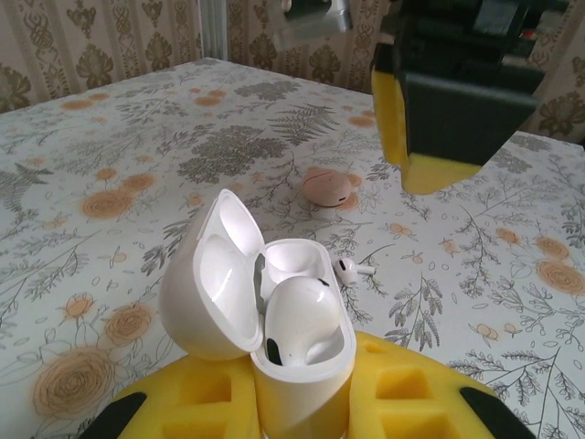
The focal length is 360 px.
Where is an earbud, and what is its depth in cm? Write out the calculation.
Position in the image: (303, 310)
Edges: (265, 318), (338, 325)
Size in the image = √((338 - 265)² + (325 - 318)²) = 73 px
Real size ≈ 1.4 cm
Depth = focal length · real size / size in the image = 360 · 1.4 / 73 = 6.9 cm
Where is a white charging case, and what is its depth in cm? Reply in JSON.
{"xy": [222, 274], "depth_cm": 7.0}
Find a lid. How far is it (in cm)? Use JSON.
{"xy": [210, 315], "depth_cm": 5.6}
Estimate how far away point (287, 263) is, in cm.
10.6
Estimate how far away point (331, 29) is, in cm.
17.0
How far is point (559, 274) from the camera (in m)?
0.30
